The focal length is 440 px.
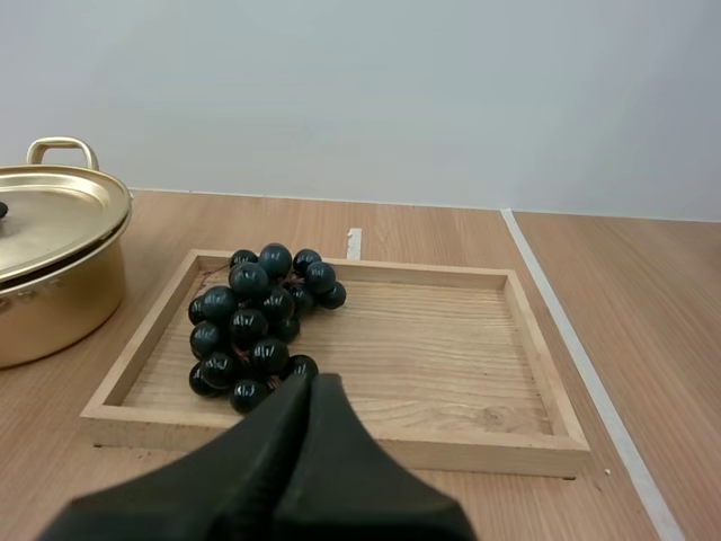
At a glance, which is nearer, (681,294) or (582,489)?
(582,489)

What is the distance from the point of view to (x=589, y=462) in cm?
23.8

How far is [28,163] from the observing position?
34.6 cm

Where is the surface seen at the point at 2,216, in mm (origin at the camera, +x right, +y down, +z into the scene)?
(-230, -37, 276)

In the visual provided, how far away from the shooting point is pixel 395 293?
341 millimetres

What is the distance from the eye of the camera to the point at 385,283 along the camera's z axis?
350 mm

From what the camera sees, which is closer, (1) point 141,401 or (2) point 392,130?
(1) point 141,401

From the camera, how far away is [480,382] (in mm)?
273

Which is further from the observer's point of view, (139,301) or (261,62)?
(261,62)

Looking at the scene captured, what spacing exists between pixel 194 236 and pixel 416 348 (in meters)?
0.244

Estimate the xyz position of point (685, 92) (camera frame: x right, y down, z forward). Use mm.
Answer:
(305, -172, 409)

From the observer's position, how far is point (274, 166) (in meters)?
0.464

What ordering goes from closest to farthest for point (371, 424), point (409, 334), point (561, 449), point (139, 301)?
point (561, 449) → point (371, 424) → point (409, 334) → point (139, 301)

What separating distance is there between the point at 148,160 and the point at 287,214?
16.4cm

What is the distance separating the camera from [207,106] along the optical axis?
1.409 feet

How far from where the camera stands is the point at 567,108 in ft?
1.378

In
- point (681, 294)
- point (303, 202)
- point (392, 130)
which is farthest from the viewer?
point (303, 202)

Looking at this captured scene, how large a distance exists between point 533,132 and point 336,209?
21.5 centimetres

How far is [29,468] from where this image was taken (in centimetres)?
22.2

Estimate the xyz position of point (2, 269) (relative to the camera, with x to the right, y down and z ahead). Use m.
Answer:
(-0.194, -0.003, 0.233)

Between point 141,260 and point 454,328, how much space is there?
26.9 centimetres

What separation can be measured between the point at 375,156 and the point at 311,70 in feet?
0.338

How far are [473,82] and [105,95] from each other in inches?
14.12
